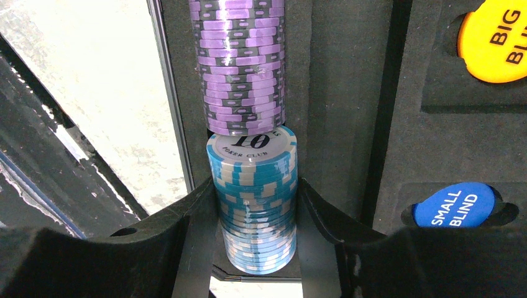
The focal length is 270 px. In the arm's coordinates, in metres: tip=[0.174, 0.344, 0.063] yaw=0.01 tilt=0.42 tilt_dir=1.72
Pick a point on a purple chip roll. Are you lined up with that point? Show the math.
Purple chip roll: pixel (227, 71)
Going straight down, the gripper lands at: (258, 181)
Gap right in the image ≈ -0.008 m
Gap up in the image ≈ 0.062 m
Image right, in the arm's axes = (cos(yaw), sin(yaw)) = (cos(0.01), sin(0.01)) = (1.000, 0.010)
Image up, in the arm's axes = (-sin(yaw), cos(yaw)) = (-0.010, 1.000)
Move = gap right × image right + gap up × image up = -0.008 × (1.000, 0.010) + 0.062 × (-0.010, 1.000) = (-0.009, 0.062) m
Goal = tip + move = (0.174, 0.344) + (-0.009, 0.062) = (0.165, 0.406) m
Length of the move = √((-0.009)² + 0.062²) = 0.063 m
Lined up (within 0.02 m)? 0.063 ≥ 0.02, so no
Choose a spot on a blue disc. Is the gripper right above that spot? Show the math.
Blue disc: pixel (458, 207)
Going straight down, the gripper lands at: (258, 181)
Gap right in the image ≈ 0.127 m
Gap up in the image ≈ -0.029 m
Image right, in the arm's axes = (cos(yaw), sin(yaw)) = (cos(0.01), sin(0.01)) = (1.000, 0.010)
Image up, in the arm's axes = (-sin(yaw), cos(yaw)) = (-0.010, 1.000)
Move = gap right × image right + gap up × image up = 0.127 × (1.000, 0.010) + (-0.029) × (-0.010, 1.000) = (0.127, -0.028) m
Goal = tip + move = (0.174, 0.344) + (0.127, -0.028) = (0.301, 0.316) m
Length of the move = √(0.127² + (-0.028)²) = 0.130 m
Lined up (within 0.02 m)? 0.130 ≥ 0.02, so no
